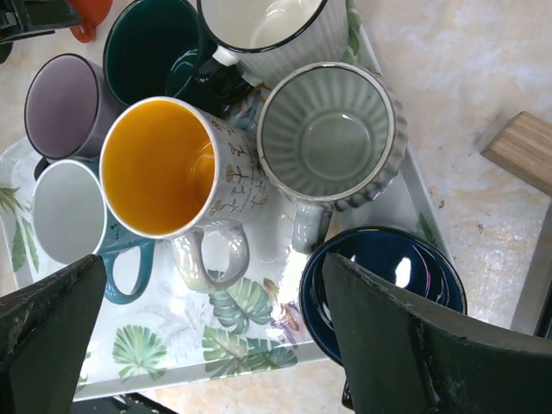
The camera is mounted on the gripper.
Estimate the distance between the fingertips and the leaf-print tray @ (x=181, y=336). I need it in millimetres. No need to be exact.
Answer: Around 244 millimeters.
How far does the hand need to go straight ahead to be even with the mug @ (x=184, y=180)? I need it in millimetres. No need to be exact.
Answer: Around 144 millimeters.
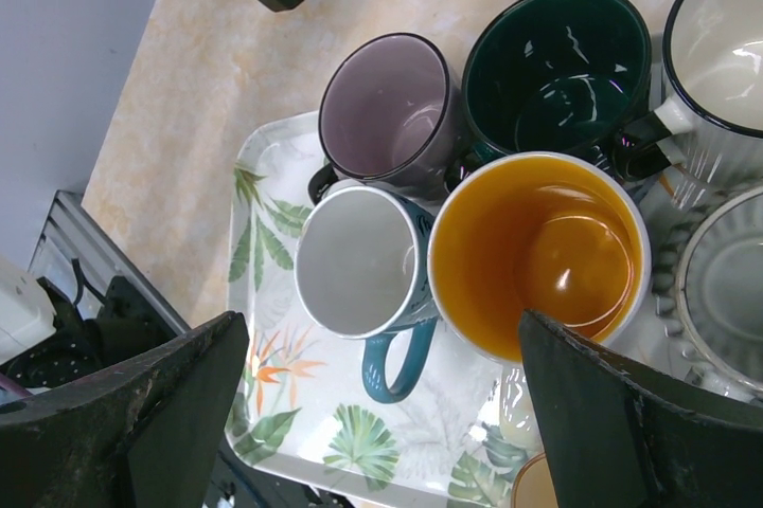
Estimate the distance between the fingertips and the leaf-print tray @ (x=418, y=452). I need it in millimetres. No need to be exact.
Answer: Around 220 millimeters.
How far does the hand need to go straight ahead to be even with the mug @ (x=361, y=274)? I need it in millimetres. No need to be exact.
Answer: Around 90 millimeters.
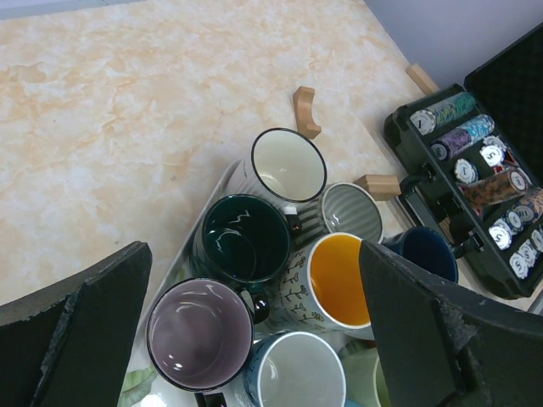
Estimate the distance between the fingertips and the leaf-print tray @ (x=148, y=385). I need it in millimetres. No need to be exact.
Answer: Around 269 millimeters.
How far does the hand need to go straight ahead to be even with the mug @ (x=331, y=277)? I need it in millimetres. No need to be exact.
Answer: Around 104 millimeters.
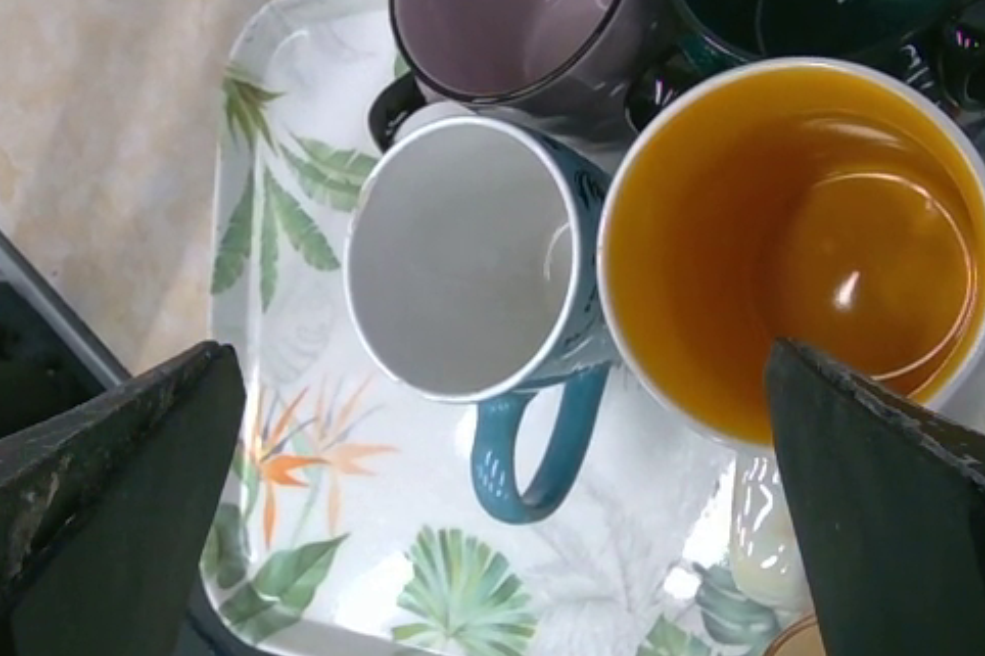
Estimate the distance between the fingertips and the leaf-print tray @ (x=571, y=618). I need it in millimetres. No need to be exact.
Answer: Around 229 millimeters.
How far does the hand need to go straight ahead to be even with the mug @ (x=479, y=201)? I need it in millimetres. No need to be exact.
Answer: Around 106 millimeters.
